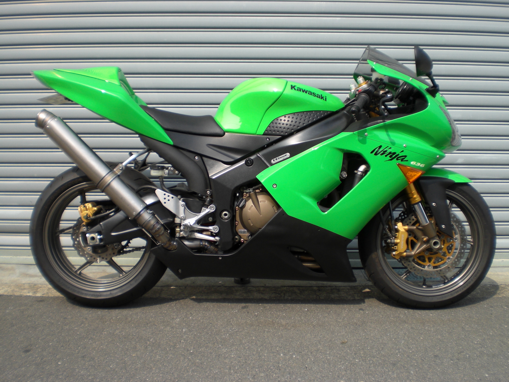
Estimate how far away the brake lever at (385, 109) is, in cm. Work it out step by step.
Opposite edges: (388, 94), (383, 115)
Actual size ≈ 8.3 cm
Size in pixels = √((388 - 383)² + (115 - 94)²) = 22 px
Focal length ≈ 560 px
Distance from the camera = focal length · actual size / size in pixels = 560 · 8.3 / 22 = 211.3 cm
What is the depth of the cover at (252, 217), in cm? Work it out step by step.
Opposite edges: (235, 229), (270, 196)
Actual size ≈ 19.2 cm
Size in pixels = √((270 - 235)² + (229 - 196)²) = 48 px
Distance from the camera = focal length · actual size / size in pixels = 560 · 19.2 / 48 = 224.0 cm
